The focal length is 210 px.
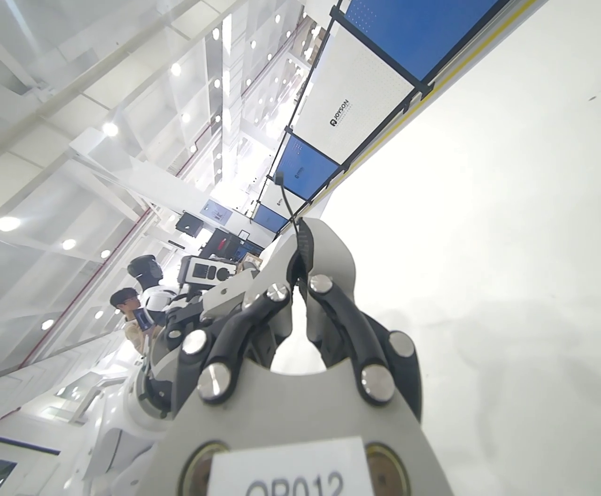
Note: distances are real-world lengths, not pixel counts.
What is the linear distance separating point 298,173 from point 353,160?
85.1 cm

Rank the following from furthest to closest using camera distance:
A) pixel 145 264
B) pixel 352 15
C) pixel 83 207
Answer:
pixel 83 207, pixel 352 15, pixel 145 264

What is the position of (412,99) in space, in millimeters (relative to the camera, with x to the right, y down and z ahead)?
(866, -1170, 1828)

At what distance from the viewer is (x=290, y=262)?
0.356ft

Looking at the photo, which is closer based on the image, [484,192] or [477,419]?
[477,419]

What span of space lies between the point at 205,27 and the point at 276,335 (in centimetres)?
514.2

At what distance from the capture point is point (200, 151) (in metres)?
4.834

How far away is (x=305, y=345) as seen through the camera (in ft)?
1.147

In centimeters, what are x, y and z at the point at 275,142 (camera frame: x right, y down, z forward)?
(-100.9, -240.7, 553.9)

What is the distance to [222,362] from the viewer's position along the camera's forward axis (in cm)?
6.4

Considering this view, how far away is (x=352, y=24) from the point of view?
158.0 cm

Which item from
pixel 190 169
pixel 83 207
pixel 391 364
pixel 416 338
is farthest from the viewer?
pixel 190 169

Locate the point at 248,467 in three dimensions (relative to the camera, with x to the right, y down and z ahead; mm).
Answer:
(-14, 51, 46)

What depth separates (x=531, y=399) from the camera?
0.109m

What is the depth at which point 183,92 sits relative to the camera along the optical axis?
3990 millimetres

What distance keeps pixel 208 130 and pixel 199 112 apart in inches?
18.69

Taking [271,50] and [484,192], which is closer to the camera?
[484,192]

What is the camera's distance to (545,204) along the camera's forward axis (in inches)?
5.83

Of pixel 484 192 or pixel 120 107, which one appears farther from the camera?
pixel 120 107

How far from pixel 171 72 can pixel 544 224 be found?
5.146m

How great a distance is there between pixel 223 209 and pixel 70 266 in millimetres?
2987

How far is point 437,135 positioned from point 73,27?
4608 mm

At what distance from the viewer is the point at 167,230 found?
4498 millimetres
